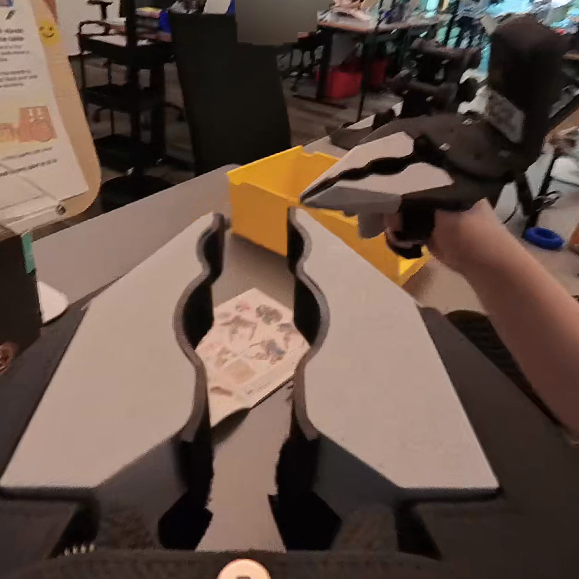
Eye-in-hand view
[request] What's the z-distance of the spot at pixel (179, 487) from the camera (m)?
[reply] 0.075 meters from the camera.
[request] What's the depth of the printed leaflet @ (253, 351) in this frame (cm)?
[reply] It's roughly 54.5 centimeters from the lens.
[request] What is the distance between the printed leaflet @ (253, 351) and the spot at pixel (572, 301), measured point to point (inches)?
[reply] Close to 12.3 inches.
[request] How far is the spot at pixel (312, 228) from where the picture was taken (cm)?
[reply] The depth is 12.1 centimeters.
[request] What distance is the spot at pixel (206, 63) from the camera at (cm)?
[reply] Close to 110.9 centimeters.
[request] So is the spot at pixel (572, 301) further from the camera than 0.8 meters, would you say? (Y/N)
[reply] N
